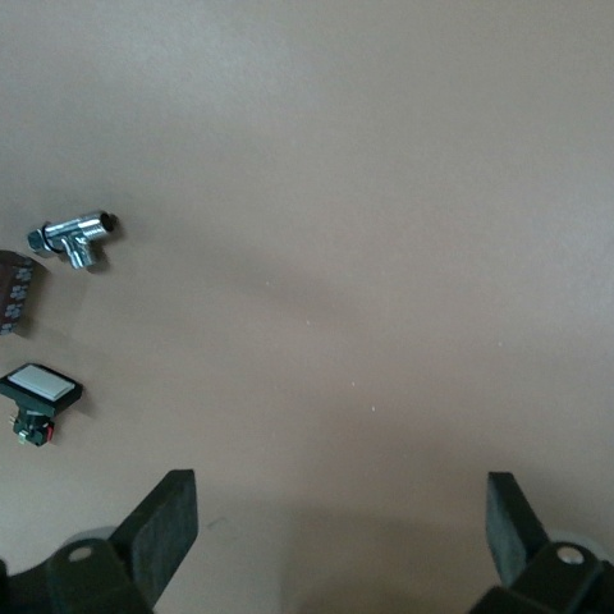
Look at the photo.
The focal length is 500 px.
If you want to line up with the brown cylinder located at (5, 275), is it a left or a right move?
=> Left
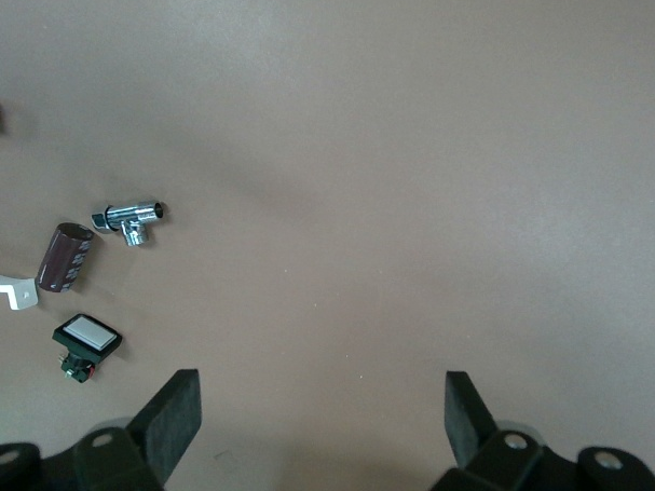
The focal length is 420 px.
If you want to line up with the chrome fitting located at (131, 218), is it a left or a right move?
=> Left
